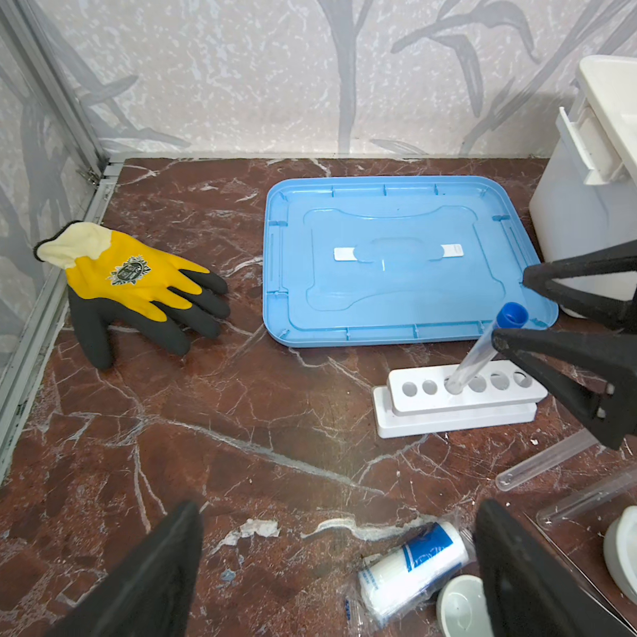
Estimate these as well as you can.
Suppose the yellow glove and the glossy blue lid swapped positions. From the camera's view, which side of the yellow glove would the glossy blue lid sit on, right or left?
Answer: left
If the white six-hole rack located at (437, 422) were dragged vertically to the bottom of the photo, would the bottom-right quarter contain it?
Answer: yes
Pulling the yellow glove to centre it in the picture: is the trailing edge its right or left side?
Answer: left
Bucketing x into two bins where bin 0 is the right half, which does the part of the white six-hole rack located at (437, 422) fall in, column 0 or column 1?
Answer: column 0
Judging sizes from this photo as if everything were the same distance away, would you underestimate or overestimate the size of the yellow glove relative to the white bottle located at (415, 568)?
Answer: underestimate
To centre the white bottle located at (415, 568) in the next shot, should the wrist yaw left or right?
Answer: right
